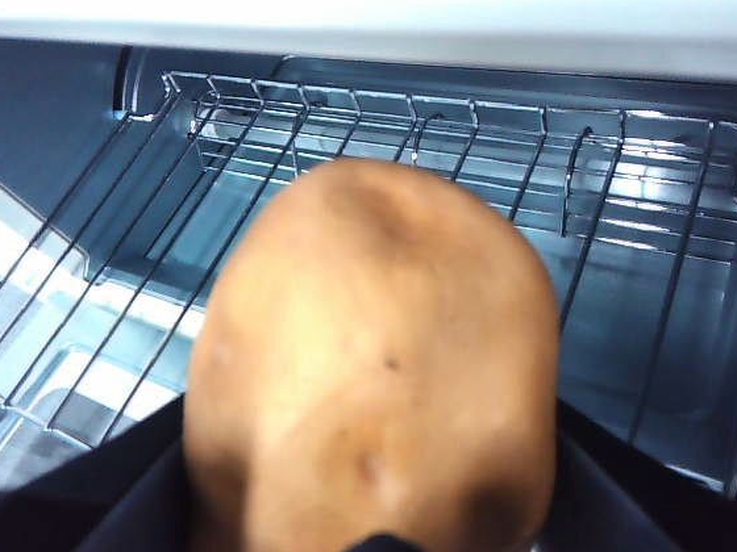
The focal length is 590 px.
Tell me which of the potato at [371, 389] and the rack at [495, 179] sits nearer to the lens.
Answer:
The potato
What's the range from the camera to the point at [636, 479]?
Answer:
8.7 centimetres
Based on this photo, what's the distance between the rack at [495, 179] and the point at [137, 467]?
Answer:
24.1 centimetres
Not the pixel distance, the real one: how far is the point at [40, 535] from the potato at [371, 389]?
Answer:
3.9 centimetres
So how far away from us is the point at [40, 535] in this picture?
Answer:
6.3 centimetres
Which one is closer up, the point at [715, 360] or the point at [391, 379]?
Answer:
The point at [391, 379]
